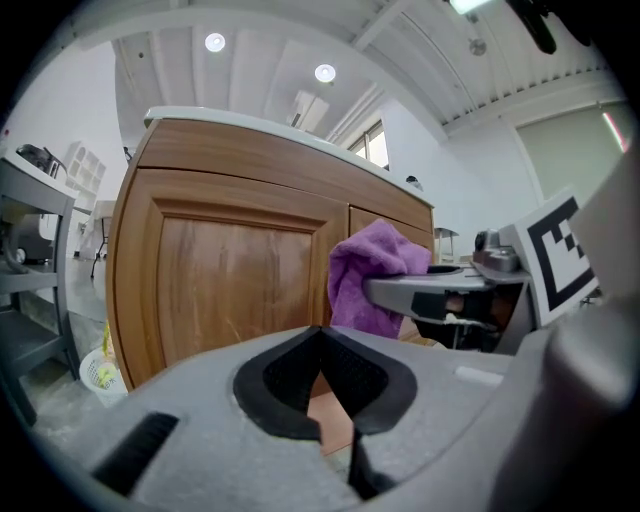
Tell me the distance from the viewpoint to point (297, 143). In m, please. Roughly 0.177 metres
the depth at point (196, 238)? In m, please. Roughly 0.130 metres
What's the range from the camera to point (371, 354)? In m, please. Roughly 0.066 metres
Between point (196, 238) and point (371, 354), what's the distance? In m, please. Roughly 0.179 metres
